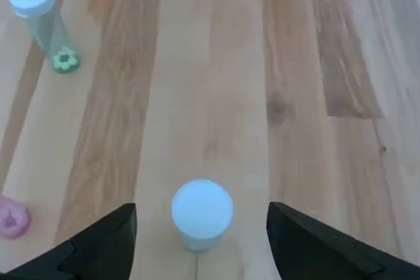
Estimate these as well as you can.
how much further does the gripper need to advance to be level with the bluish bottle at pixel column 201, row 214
about 1.3 centimetres
